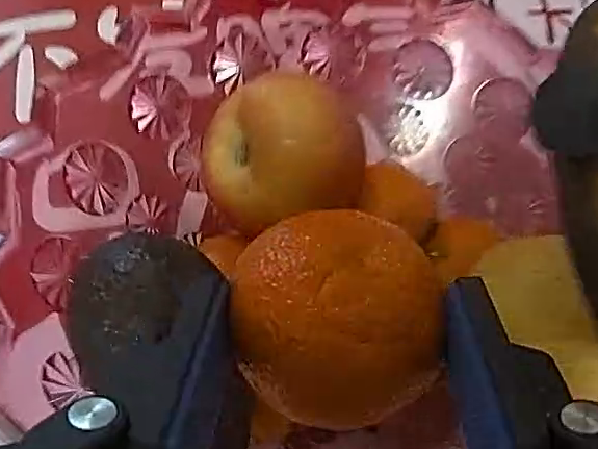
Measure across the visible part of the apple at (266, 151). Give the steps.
Actual size ≈ 6.2 cm
Edges: (202, 170), (360, 126)
Size in the image = sqrt((360 - 202)^2 + (170 - 126)^2) = 164 px
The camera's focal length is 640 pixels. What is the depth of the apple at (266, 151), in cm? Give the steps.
Depth = focal length * actual size / size in the image = 640 * 6.2 / 164 = 24.2 cm
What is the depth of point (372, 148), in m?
0.308
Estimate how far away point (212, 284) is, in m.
0.115
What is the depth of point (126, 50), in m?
0.253
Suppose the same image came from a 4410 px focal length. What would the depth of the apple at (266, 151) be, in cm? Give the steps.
Depth = focal length * actual size / size in the image = 4410 * 6.2 / 164 = 166.7 cm
